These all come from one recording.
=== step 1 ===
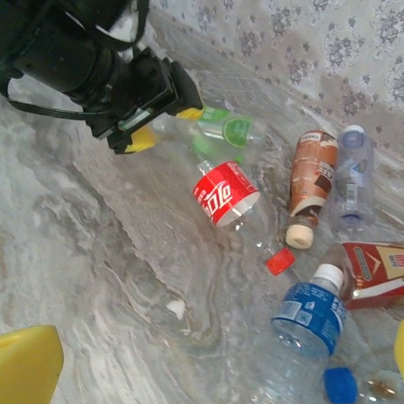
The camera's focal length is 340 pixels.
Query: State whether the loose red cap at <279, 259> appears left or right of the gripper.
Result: right
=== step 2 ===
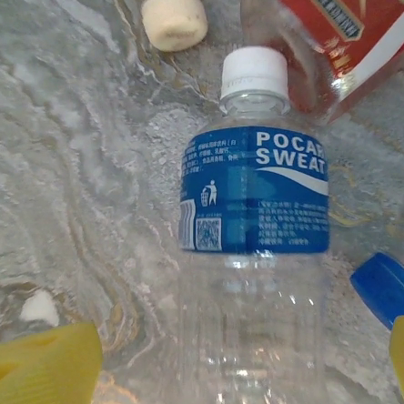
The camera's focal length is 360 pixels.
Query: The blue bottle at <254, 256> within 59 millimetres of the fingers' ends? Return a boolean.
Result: true
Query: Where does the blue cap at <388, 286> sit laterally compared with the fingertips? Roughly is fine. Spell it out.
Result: right by fifty-nine millimetres
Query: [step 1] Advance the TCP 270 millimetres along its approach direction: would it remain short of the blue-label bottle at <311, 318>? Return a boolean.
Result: false
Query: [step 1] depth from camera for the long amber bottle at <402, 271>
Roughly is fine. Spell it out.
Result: three hundred fifty-two millimetres
